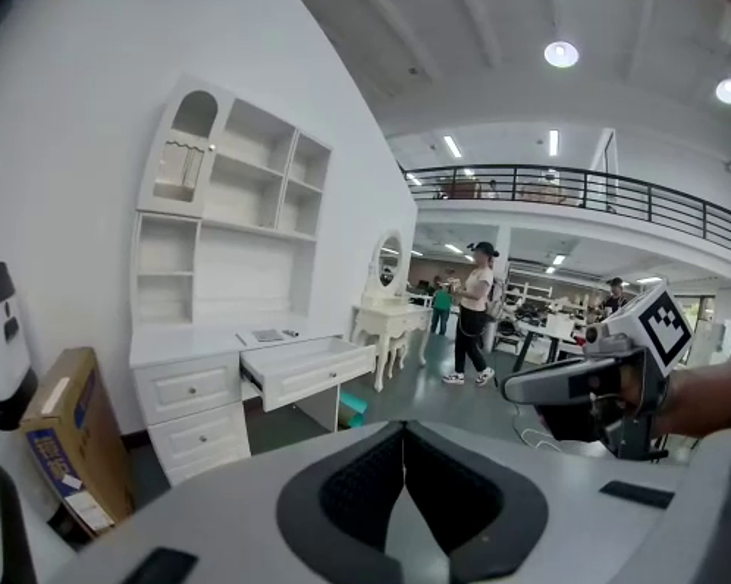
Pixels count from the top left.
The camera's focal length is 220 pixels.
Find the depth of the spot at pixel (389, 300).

8.1 ft

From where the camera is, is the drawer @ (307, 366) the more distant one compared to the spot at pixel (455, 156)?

no

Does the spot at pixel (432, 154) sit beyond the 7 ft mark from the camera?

yes

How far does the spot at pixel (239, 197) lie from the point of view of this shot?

4.2 ft

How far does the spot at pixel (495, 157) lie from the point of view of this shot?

14.6 ft

